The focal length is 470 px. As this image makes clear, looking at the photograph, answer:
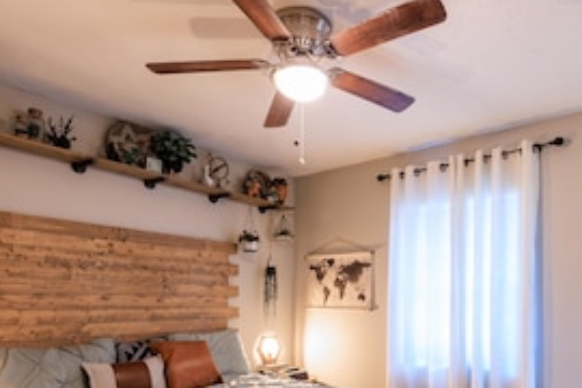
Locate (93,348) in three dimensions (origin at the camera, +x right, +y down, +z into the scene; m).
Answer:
(-1.28, 1.04, 3.06)

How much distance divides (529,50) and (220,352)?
288 centimetres

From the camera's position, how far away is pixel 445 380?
11.3ft

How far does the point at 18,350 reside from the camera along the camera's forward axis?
9.16ft

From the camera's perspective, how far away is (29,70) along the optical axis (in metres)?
3.07

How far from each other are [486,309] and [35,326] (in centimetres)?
309

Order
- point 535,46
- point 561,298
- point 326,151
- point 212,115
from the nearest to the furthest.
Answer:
point 535,46 → point 561,298 → point 212,115 → point 326,151

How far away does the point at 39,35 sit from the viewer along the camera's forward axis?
2.69m

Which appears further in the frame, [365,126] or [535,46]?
[365,126]

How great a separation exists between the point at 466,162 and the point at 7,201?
125 inches

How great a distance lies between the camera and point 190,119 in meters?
3.68

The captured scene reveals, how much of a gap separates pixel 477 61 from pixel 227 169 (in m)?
2.35

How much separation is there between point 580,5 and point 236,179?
305cm

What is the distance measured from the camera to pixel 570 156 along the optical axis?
10.4 feet

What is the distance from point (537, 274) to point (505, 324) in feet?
1.39

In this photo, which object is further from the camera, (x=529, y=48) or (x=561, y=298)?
(x=561, y=298)

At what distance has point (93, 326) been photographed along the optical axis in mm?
3289

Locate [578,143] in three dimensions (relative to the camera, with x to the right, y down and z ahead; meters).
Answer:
(1.95, -0.30, 3.16)

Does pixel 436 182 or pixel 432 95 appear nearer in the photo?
pixel 432 95

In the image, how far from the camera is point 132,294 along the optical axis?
355cm

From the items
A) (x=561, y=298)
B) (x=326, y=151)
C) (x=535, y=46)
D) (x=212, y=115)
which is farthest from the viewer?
(x=326, y=151)

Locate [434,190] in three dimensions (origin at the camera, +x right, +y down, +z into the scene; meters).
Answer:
(1.18, 0.02, 3.83)

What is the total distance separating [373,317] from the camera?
4.09 meters
